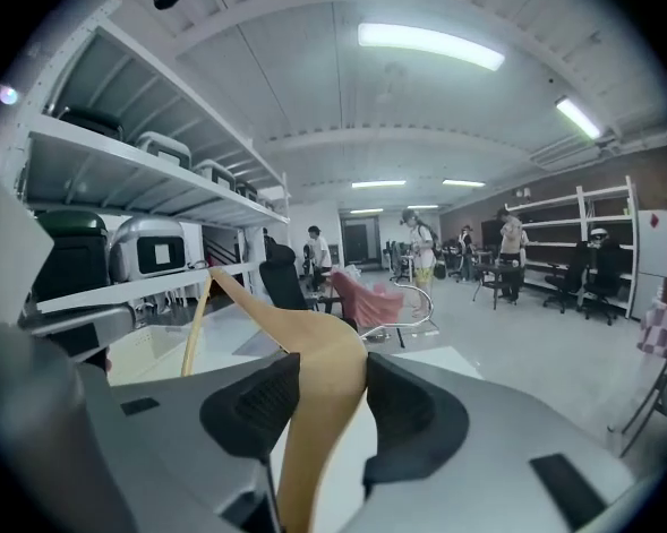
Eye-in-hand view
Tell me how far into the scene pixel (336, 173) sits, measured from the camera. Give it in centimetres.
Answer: Around 357.6 cm.
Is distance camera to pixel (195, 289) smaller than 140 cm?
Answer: No.
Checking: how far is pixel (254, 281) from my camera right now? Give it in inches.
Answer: Around 76.4 in.
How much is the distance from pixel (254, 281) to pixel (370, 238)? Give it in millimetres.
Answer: Around 3851 mm.
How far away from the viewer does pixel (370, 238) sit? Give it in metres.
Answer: Around 5.015 m.
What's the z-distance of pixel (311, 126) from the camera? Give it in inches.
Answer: Around 78.8 in.
